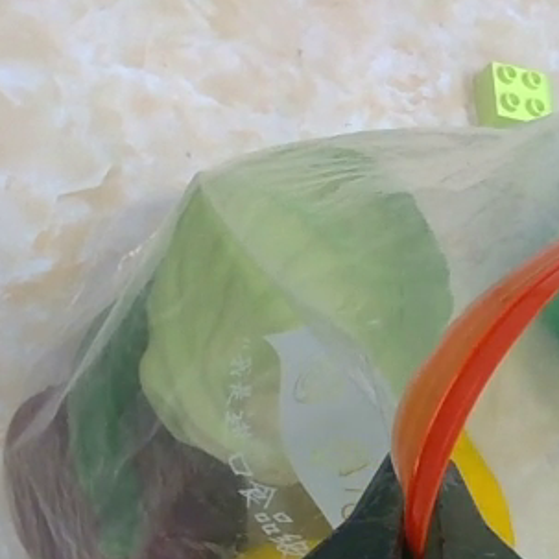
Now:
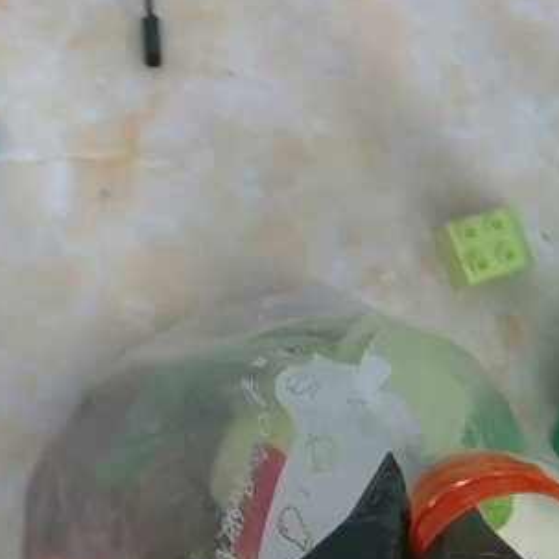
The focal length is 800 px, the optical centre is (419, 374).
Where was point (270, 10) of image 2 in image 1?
out of view
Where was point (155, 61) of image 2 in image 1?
out of view
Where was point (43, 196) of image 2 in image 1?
out of view
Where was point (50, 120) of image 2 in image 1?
out of view
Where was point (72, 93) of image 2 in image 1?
out of view
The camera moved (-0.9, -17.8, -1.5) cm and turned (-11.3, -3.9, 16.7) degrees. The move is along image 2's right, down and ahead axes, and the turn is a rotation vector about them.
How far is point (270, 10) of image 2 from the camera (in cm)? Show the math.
Match in image 1: out of view, so can't triangulate
Depth by eye ≈ 39.5 cm
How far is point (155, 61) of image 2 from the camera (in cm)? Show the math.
Match in image 1: out of view, so can't triangulate
Depth by eye ≈ 36.4 cm
